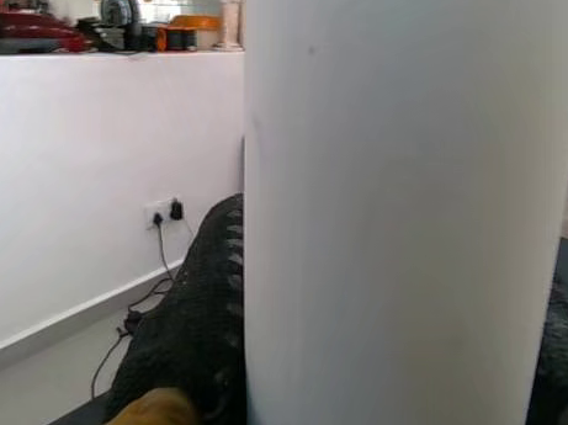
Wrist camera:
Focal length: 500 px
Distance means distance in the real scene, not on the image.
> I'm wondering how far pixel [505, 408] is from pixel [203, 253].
4.3 centimeters
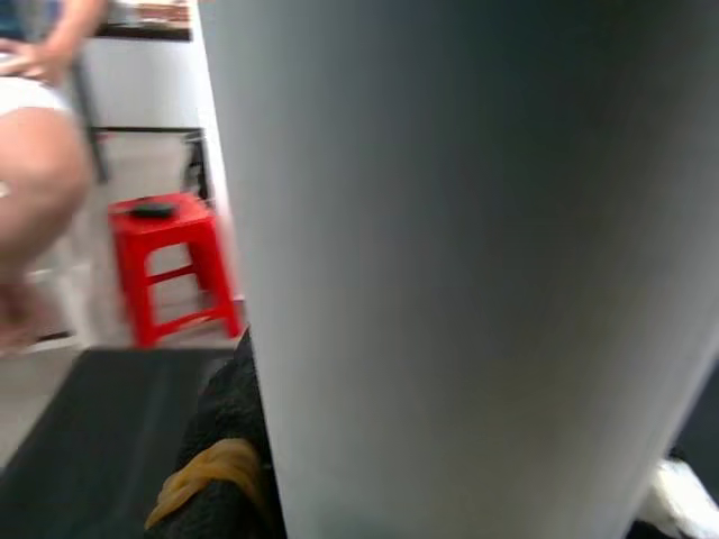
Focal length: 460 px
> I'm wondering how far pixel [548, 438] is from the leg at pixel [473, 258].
2.6 centimeters
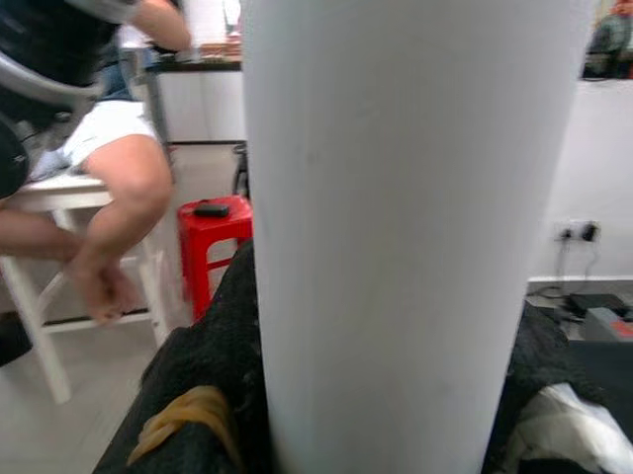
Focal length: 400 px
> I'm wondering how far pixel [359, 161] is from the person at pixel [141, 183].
88.0 centimeters
